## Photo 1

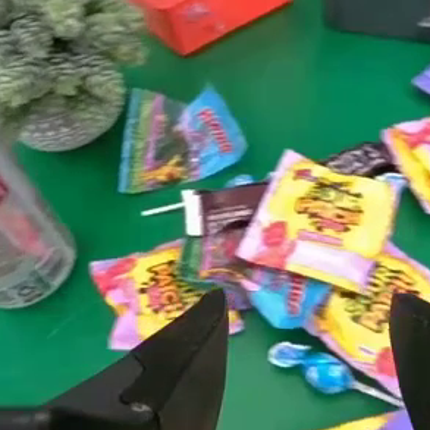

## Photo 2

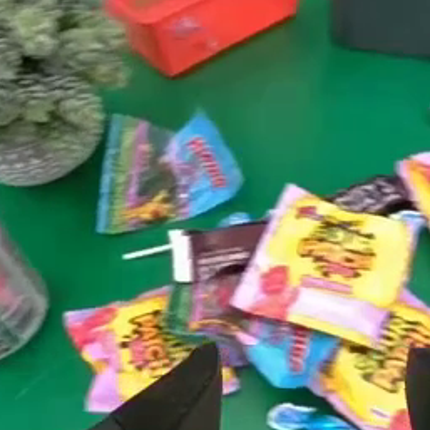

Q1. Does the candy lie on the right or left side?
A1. right

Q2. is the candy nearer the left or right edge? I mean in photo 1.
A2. right

